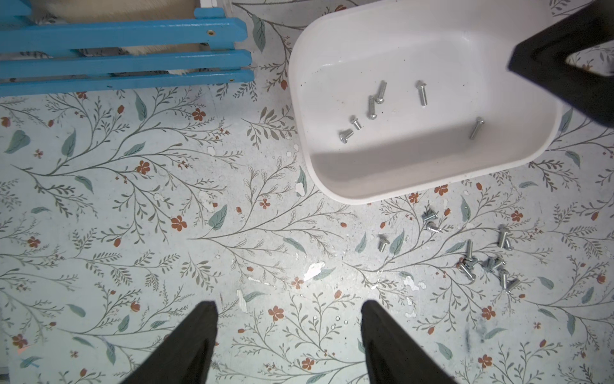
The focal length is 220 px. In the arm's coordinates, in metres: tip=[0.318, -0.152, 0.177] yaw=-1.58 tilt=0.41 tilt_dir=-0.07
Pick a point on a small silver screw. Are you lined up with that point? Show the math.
Small silver screw: at (382, 84)
Where the gripper would land: (291, 224)
Gap right in the image ≈ 0.109 m
Gap up in the image ≈ 0.156 m
Image right, in the arm's axes = (cos(yaw), sin(yaw)) = (cos(-1.58), sin(-1.58)) = (-0.009, -1.000)
Image up, in the arm's axes = (-sin(yaw), cos(yaw)) = (1.000, -0.009)
Move = gap right × image right + gap up × image up = 0.109 × (-0.009, -1.000) + 0.156 × (1.000, -0.009) = (0.155, -0.110) m
Target = tip + move = (0.318, -0.152) + (0.155, -0.110) = (0.473, -0.262) m
Length of the move = √(0.155² + (-0.110)²) = 0.190 m
Lined up (within 0.02 m)? 0.190 ≥ 0.02, so no
